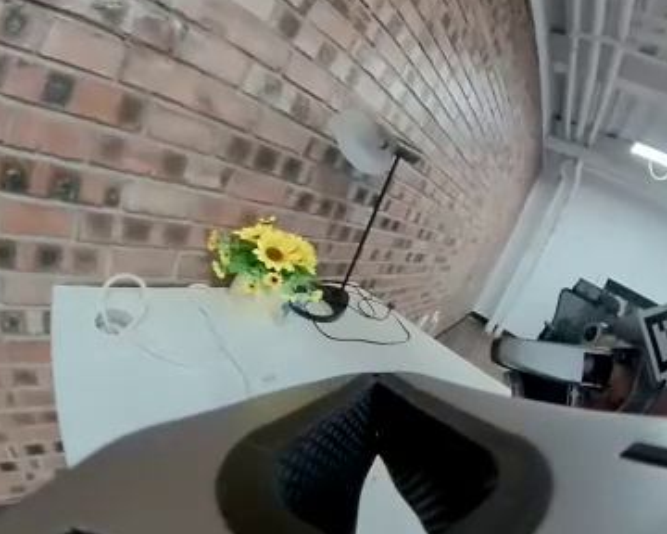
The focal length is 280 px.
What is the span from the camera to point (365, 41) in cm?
49.6

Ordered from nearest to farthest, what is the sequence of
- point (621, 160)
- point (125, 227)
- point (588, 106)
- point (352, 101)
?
point (125, 227) < point (352, 101) < point (588, 106) < point (621, 160)

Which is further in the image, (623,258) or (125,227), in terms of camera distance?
(623,258)

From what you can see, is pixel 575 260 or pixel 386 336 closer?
pixel 386 336

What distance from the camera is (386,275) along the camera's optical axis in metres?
1.138

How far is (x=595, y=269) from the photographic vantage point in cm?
250.1

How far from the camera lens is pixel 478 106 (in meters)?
0.984

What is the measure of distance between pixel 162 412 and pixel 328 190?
0.556 meters

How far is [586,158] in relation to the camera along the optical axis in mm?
2169

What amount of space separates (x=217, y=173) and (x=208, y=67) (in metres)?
0.178

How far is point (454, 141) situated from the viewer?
38.95 inches

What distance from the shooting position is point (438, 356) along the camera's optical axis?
2.251ft

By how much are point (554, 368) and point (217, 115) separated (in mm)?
547

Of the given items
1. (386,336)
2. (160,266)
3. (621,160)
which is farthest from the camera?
(621,160)

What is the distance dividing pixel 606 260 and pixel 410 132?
11.206 ft

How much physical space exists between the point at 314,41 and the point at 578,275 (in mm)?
3734

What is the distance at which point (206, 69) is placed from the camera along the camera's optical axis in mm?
357

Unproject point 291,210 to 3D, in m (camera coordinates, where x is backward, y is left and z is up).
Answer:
(-0.629, 0.096, 0.128)

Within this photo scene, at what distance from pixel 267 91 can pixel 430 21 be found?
54.0cm

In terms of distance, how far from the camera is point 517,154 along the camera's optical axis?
1.774 metres

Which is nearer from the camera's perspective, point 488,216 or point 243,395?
point 243,395

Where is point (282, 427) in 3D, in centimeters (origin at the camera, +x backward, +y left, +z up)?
(-6.8, 1.4, -4.1)

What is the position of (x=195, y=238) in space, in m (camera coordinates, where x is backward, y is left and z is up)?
(-0.504, 0.259, 0.049)
